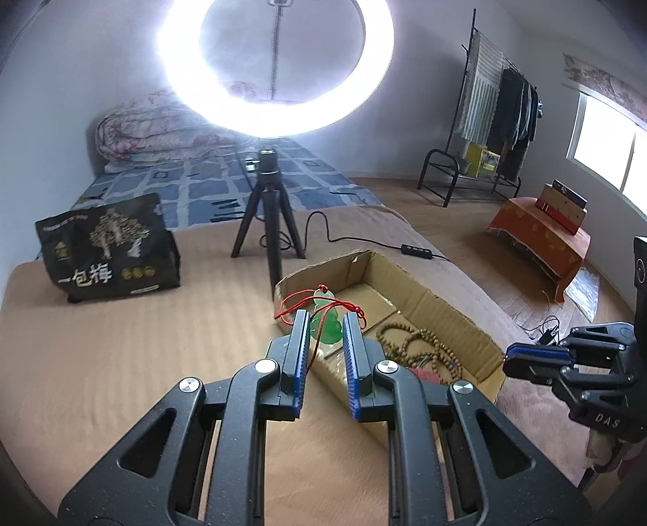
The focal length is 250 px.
<question>Depth estimate for the blue checked cover at pixel 226,186, please. Tell me briefly.</question>
<answer>That's 26.9 inches.</answer>
<question>What's nearer the camera in this picture, the spot at pixel 198,163 or the spot at pixel 231,309? Tell me briefly.</question>
<answer>the spot at pixel 231,309</answer>
<question>In terms of distance to the camera, which is greater: the spot at pixel 383,385 or the black tripod at pixel 269,226? Tell me briefly.</question>
<answer>The black tripod at pixel 269,226 is the farther one.</answer>
